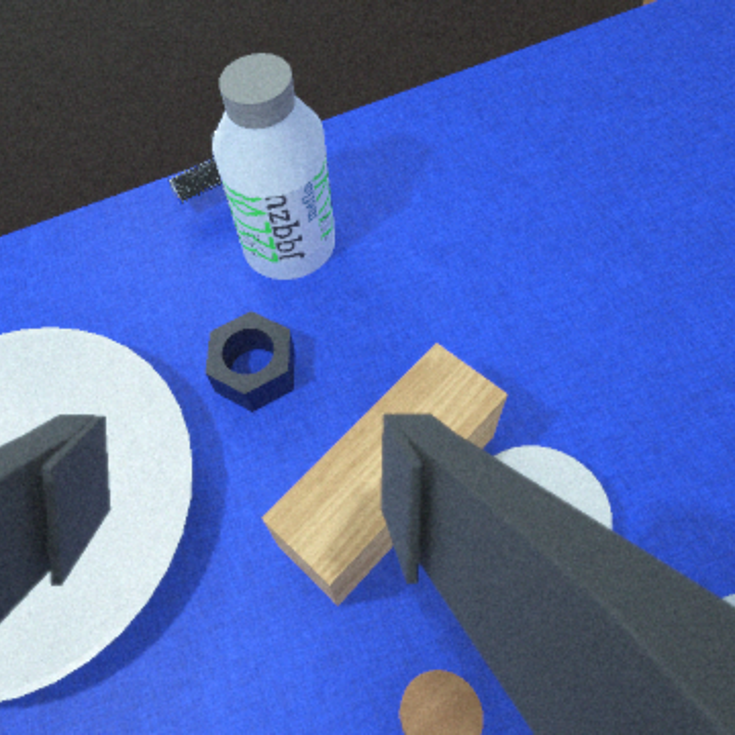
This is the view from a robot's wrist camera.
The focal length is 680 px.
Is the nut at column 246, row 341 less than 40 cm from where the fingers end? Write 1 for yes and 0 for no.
1

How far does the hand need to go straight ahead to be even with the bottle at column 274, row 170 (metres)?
0.150

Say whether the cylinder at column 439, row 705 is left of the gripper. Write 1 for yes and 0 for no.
0

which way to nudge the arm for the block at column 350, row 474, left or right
right

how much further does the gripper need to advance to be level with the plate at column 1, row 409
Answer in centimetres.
17.3

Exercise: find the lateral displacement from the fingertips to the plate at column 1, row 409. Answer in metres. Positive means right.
-0.131

